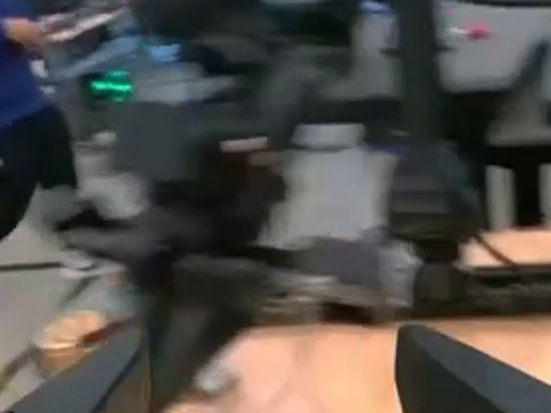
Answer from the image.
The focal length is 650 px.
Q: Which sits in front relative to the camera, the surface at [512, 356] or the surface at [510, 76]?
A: The surface at [512, 356].
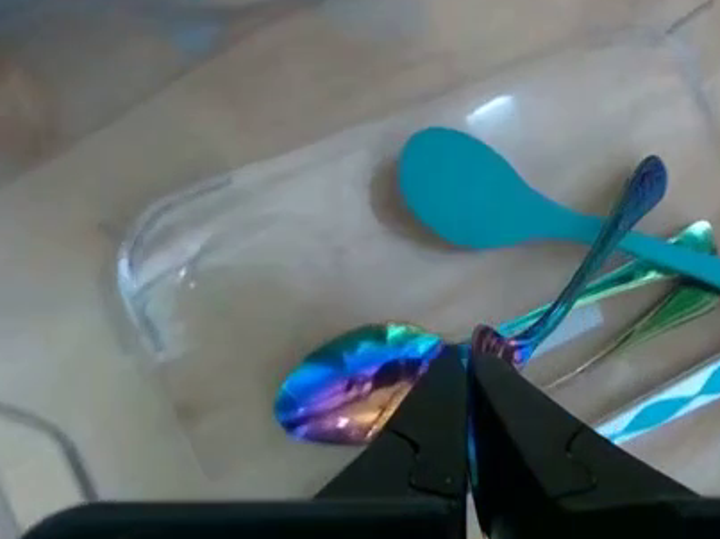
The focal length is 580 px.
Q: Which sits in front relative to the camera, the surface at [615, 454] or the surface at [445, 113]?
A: The surface at [615, 454].
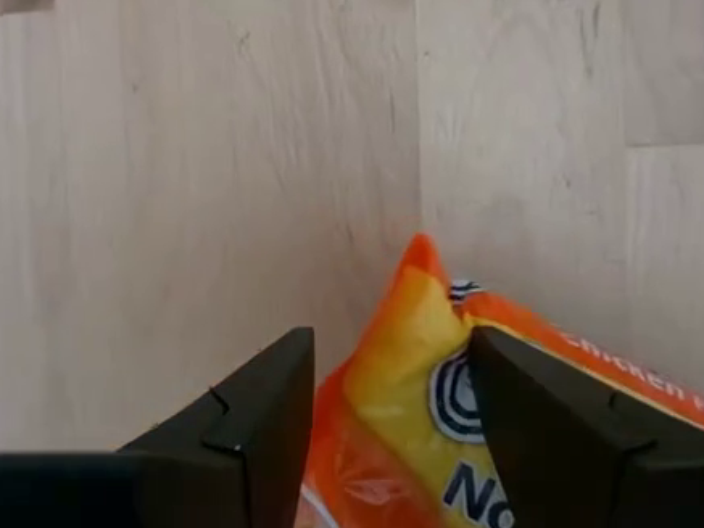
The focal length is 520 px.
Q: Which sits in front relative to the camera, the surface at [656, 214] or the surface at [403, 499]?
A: The surface at [403, 499].
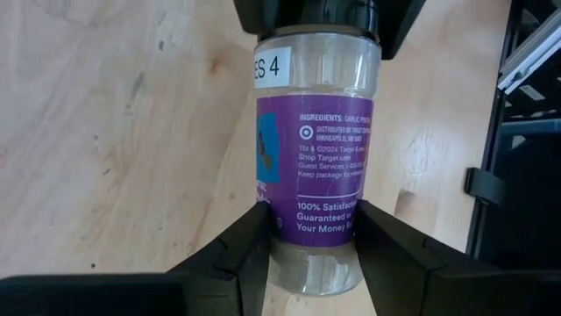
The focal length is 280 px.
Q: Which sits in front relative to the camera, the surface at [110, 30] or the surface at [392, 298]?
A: The surface at [392, 298].
